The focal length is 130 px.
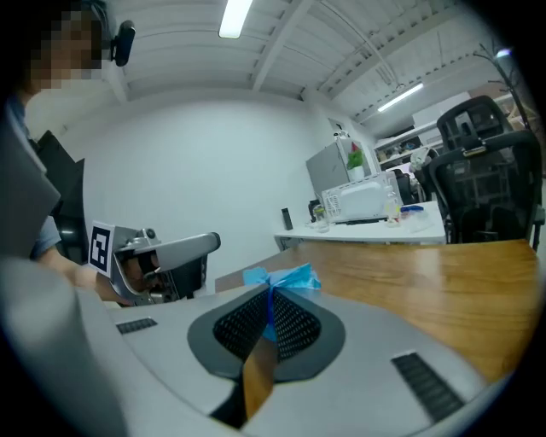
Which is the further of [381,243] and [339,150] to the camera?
[339,150]

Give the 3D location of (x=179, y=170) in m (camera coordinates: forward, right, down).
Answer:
(0.949, -0.806, -0.408)

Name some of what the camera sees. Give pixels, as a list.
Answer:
- bag (290, 276)

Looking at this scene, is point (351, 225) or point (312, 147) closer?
point (351, 225)

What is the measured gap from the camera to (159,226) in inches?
33.46

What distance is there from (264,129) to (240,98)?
55.1 cm

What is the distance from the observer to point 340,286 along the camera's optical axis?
11.63 inches

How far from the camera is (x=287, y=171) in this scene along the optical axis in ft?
4.610

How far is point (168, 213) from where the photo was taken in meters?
0.892

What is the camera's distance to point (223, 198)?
1.094m

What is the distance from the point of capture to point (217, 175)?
3.570 ft

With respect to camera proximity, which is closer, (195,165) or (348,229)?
(348,229)

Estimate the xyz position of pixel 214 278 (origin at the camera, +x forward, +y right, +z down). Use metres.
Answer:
(0.998, -0.494, 0.535)

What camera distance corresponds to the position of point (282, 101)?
1510 millimetres

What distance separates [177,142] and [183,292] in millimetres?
1361

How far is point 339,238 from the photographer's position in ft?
1.961

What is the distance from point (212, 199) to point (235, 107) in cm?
112.8

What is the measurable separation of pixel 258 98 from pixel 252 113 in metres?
0.341
